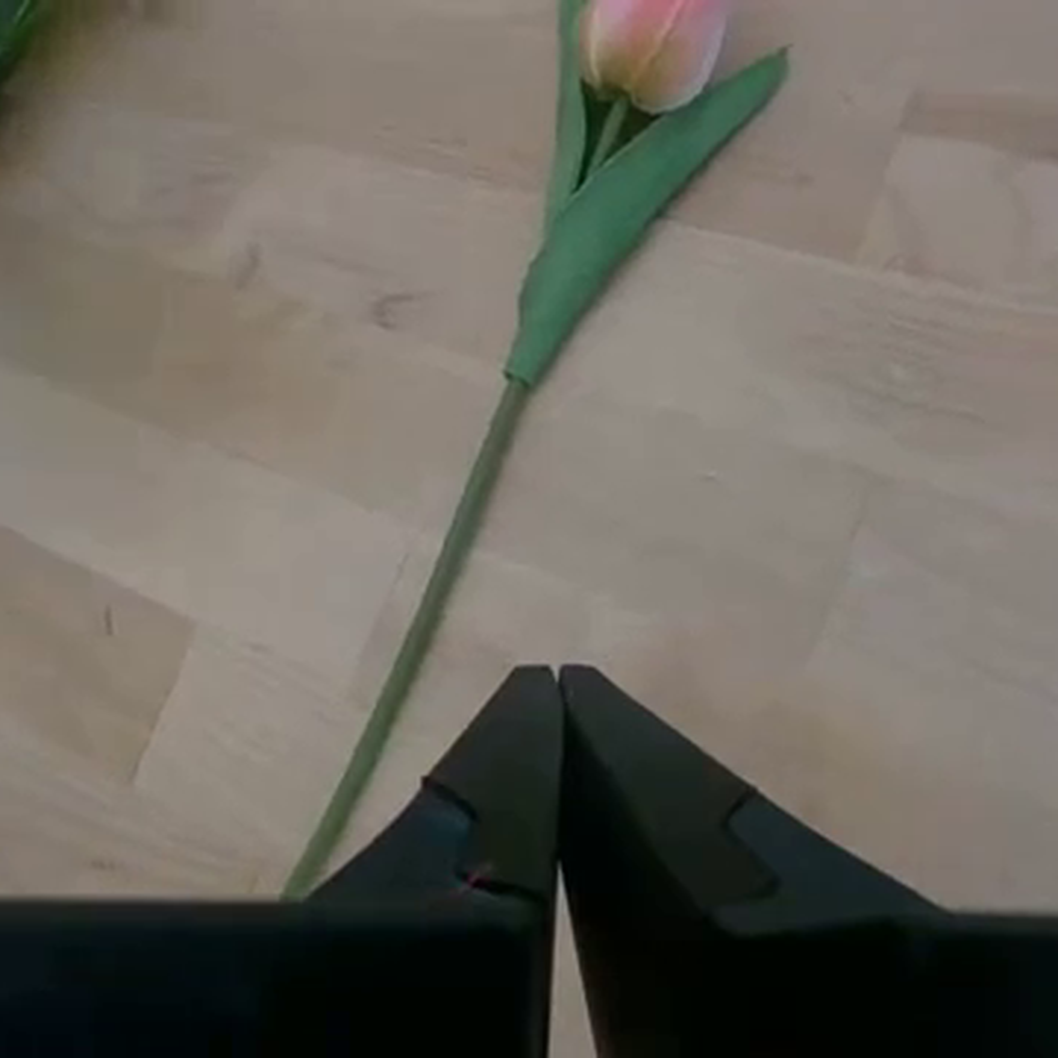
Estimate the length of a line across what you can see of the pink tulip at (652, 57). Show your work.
Real size: about 3.2 cm
Endpoints: (580, 57), (715, 57)
Size in pixels = 715 - 580 = 135 px
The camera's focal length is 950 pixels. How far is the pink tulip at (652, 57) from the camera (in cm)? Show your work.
Depth = focal length * real size / size in pixels = 950 * 3.2 / 135 = 22.5 cm
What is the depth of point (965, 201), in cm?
21.5
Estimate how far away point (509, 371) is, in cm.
24.0
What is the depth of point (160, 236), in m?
0.294
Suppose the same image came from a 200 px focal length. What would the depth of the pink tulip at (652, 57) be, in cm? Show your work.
Depth = focal length * real size / size in pixels = 200 * 3.2 / 135 = 4.7 cm
